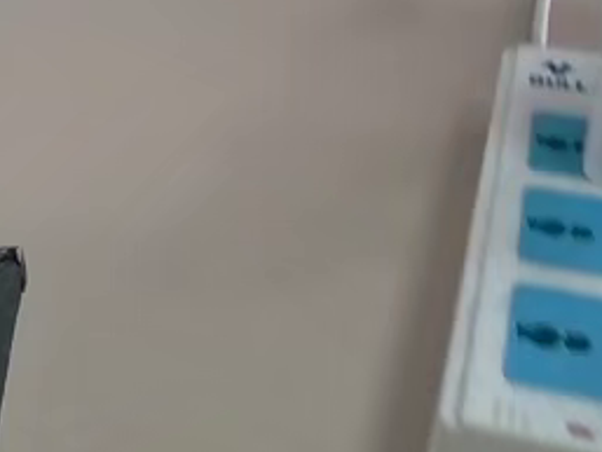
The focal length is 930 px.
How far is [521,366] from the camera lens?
7.94 inches

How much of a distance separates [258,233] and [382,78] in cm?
10.5

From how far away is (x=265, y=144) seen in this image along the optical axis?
326 millimetres

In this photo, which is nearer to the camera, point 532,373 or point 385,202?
point 532,373

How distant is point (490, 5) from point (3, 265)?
0.352m

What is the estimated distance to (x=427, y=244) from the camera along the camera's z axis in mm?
287

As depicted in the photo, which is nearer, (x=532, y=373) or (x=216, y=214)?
(x=532, y=373)

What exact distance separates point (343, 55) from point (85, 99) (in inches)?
4.14

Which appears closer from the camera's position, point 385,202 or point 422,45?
point 385,202

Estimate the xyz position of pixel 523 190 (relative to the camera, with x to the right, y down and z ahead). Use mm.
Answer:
(58, -9, 248)

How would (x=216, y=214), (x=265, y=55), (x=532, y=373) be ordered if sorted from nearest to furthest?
(x=532, y=373)
(x=216, y=214)
(x=265, y=55)

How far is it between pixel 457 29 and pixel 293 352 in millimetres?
197

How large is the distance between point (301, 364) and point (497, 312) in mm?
59

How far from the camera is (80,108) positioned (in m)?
0.341

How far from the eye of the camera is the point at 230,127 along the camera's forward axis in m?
0.333

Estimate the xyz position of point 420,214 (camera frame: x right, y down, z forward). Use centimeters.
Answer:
(3.8, -0.4, 29.9)

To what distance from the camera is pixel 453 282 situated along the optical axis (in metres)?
0.276

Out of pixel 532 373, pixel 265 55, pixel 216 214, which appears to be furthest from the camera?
pixel 265 55

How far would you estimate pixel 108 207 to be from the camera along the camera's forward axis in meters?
0.296

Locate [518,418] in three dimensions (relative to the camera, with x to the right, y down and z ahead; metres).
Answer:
(0.044, 0.039, 0.192)

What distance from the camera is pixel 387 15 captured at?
404mm

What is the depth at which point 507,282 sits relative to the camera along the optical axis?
22.1 cm

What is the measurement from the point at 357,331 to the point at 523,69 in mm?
100
